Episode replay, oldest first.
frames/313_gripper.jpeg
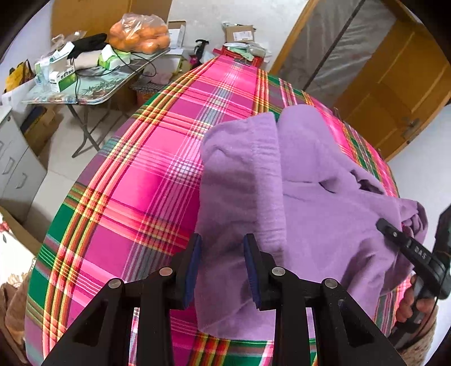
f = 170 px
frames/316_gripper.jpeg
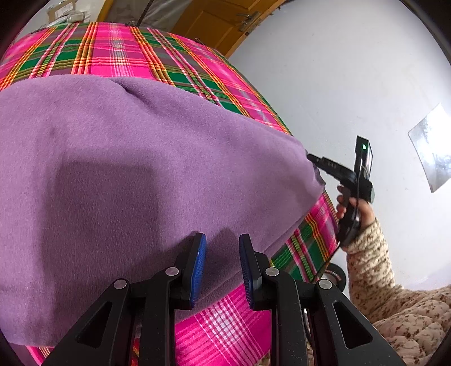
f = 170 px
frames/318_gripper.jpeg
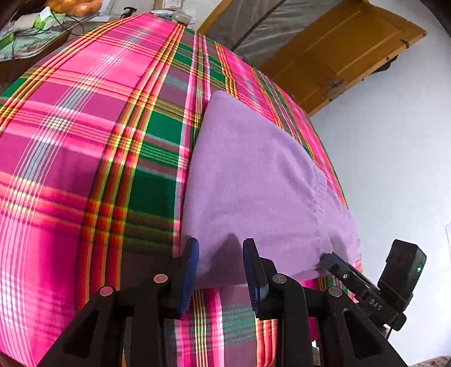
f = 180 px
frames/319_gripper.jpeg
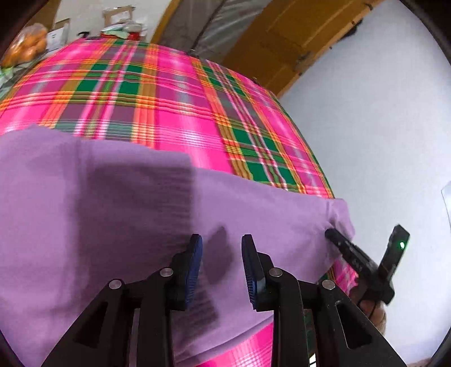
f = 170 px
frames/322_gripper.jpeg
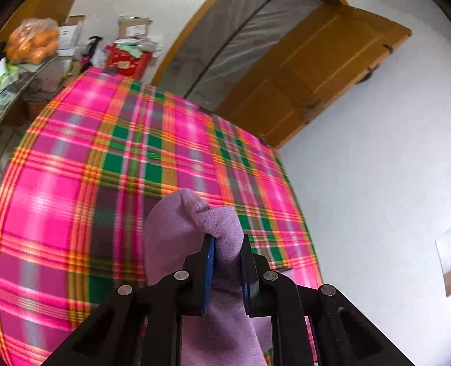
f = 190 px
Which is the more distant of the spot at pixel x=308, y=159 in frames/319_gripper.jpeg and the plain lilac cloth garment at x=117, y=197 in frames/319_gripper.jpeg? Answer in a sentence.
That's the spot at pixel x=308, y=159 in frames/319_gripper.jpeg.
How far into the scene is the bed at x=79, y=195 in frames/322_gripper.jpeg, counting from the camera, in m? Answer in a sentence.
The depth is 0.205 metres.
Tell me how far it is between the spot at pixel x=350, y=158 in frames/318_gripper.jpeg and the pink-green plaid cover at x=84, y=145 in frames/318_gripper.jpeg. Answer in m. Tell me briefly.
roughly 1.342 metres
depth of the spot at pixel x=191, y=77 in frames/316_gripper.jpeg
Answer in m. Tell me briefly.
Around 0.249 metres.
